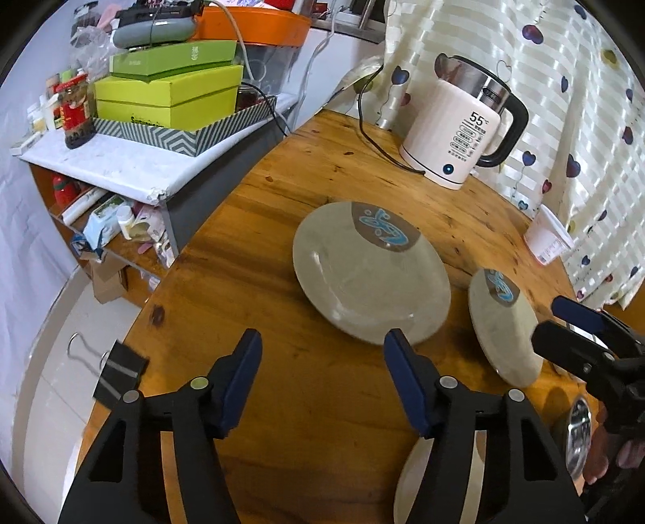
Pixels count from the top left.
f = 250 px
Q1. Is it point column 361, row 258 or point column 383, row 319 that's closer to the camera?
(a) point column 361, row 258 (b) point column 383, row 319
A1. b

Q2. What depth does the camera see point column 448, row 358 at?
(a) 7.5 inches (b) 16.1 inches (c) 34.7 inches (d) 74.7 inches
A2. a

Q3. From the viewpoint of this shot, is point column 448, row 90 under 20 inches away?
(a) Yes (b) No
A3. a

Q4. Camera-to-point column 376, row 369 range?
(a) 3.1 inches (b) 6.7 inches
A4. b

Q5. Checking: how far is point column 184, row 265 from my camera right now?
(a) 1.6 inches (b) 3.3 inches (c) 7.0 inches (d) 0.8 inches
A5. c

